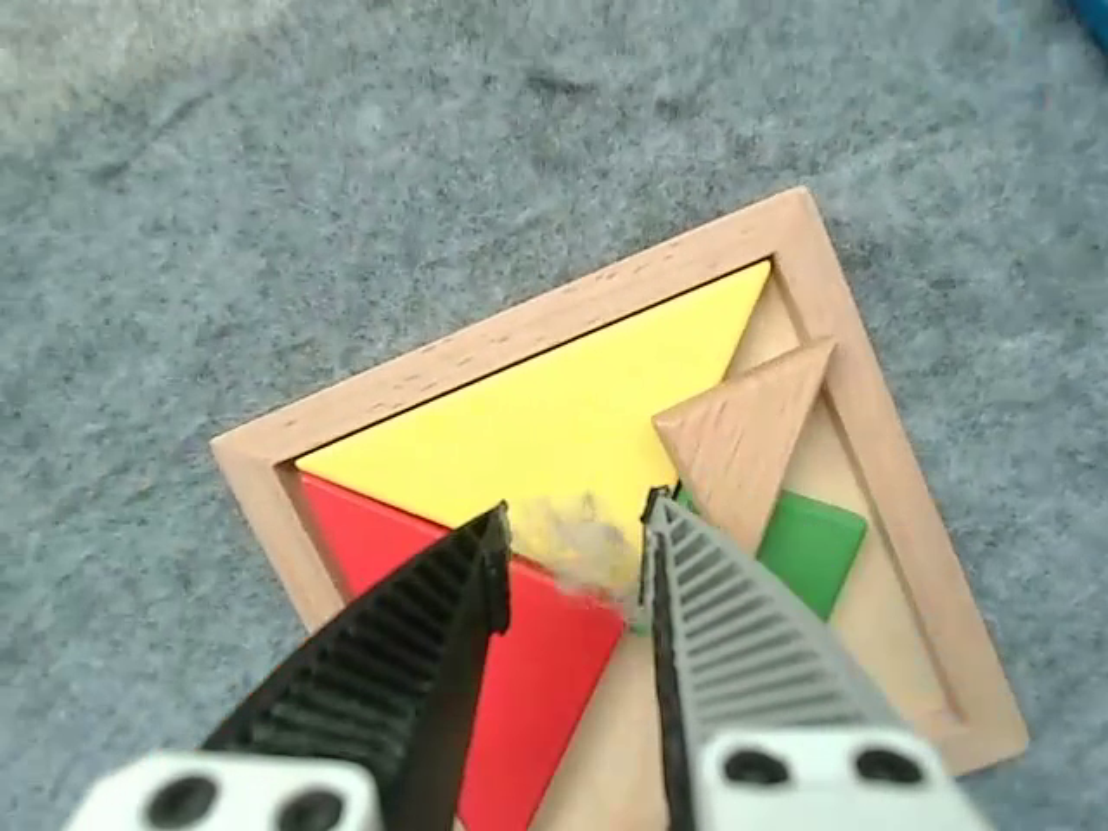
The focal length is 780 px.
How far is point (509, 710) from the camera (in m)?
0.154
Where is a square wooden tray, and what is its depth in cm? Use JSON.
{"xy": [251, 454], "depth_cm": 14.9}
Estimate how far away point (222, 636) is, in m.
0.166
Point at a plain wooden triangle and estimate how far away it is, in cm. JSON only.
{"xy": [748, 433], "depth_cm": 13.7}
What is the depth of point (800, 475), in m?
0.146
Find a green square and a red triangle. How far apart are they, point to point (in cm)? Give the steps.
Green square: pixel (807, 546), depth ≈ 14.6 cm
Red triangle: pixel (558, 644), depth ≈ 15.1 cm
Offset in the image plane ≈ 5.0 cm
Depth offset = 15.1 − 14.6 = 0.5 cm
Distance = √(offset in the image plane² + depth offset²) = √(5.0² + 0.5²) = 5.0 cm
